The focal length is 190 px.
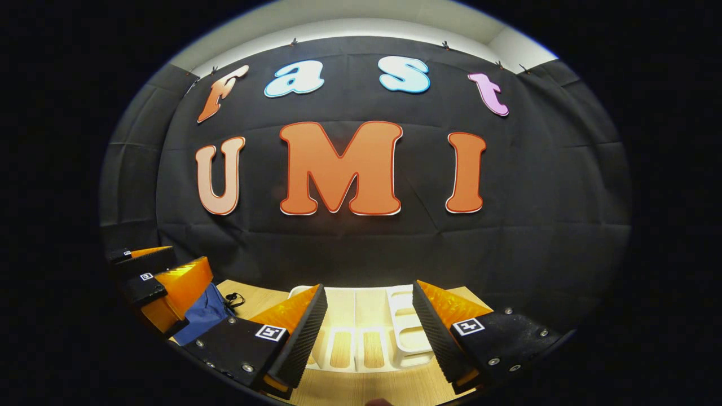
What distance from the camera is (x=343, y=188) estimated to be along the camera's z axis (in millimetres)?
490

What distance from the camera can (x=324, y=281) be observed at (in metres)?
0.587

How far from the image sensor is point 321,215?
1.684 ft

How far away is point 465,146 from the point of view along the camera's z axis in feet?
1.576

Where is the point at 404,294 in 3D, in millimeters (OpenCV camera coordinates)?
(105, 245, 397)

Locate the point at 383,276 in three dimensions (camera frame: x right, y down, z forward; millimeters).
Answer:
(72, 265, 575)

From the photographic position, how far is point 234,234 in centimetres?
53.5

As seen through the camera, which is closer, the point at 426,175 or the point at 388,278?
the point at 426,175

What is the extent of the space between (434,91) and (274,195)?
25.84 inches

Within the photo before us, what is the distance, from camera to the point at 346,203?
1.649ft

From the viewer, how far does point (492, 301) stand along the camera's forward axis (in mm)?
607

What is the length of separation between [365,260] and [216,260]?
65.4 centimetres

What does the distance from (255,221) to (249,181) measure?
0.490 ft

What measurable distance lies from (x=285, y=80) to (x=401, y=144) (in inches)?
20.08

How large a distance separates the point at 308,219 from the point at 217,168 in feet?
1.345

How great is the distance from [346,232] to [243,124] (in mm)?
552

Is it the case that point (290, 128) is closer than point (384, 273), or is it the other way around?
point (290, 128)

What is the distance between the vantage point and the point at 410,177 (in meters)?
0.494

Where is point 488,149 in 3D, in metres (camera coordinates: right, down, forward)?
(0.438, -0.229, 0.487)

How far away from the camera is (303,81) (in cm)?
45.7
